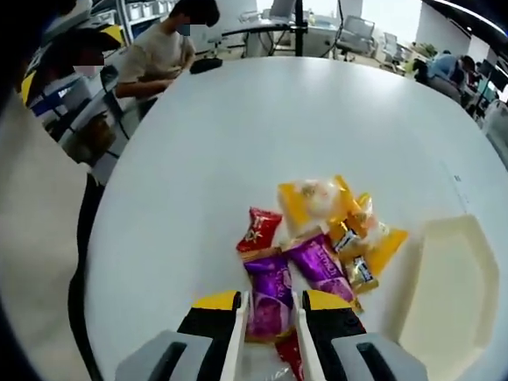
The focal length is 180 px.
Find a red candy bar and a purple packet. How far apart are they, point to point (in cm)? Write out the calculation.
Red candy bar: at (264, 221), depth: about 16.3 cm
Purple packet: at (269, 323), depth: about 11.5 cm
Gap across the image: about 7.3 cm
Depth gap = 16.3 - 11.5 = 4.8 cm
Distance = sqrt(gap across the image^2 + depth gap^2) = sqrt(7.3^2 + 4.8^2) = 8.7 cm
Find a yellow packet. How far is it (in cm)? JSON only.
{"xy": [312, 202], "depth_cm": 15.9}
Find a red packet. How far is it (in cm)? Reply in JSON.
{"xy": [288, 347], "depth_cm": 11.1}
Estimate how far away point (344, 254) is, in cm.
14.6
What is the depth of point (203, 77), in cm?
37.0
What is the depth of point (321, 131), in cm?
23.6
